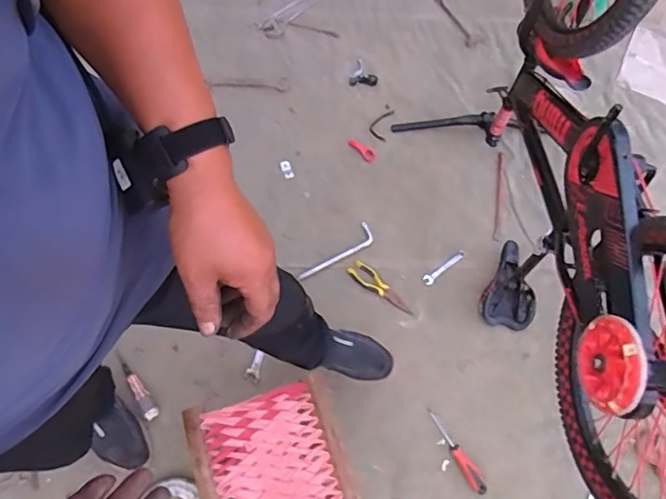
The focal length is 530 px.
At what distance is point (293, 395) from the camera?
0.938 metres

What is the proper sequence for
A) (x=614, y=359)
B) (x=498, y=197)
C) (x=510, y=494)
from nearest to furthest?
(x=614, y=359) < (x=510, y=494) < (x=498, y=197)

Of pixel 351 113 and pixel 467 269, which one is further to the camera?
pixel 351 113

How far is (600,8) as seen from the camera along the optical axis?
106.3 centimetres

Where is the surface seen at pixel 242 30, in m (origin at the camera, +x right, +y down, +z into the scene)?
(-0.284, -0.686, 1.641)

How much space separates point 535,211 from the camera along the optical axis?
1458mm

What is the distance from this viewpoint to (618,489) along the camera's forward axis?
882 millimetres

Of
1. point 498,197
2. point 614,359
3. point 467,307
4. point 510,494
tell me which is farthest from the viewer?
point 498,197

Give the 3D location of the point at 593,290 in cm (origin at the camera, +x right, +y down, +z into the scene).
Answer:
(44.2, 7.0, 92.1)

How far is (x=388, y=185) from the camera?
58.05 inches

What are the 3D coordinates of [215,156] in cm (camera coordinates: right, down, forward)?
(-8.9, -7.0, 39.5)

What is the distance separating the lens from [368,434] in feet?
3.945

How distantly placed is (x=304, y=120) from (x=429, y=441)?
92.9 centimetres

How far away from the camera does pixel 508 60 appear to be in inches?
65.55

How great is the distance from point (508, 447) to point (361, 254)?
1.836ft

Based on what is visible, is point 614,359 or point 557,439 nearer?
point 614,359

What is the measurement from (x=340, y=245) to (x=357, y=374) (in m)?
0.384

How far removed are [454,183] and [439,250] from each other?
20.8cm

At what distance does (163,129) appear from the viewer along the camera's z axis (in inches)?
14.65

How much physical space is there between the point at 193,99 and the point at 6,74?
16.5 cm

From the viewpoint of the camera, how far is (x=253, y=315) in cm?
43.2

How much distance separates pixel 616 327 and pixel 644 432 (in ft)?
2.606

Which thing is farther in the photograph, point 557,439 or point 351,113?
point 351,113
